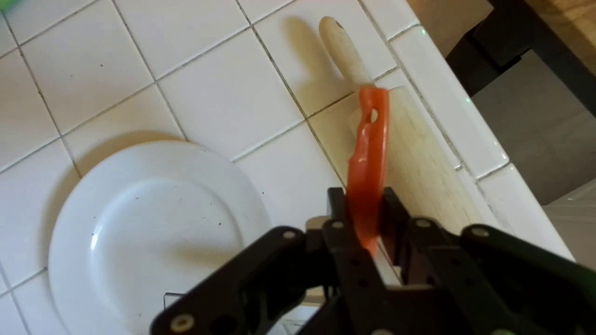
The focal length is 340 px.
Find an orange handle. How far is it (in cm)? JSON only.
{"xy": [367, 164], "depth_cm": 15.9}
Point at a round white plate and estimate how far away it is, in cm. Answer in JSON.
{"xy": [162, 213], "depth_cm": 32.2}
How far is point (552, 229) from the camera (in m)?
0.307
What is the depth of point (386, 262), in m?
0.310
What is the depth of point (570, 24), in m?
0.425
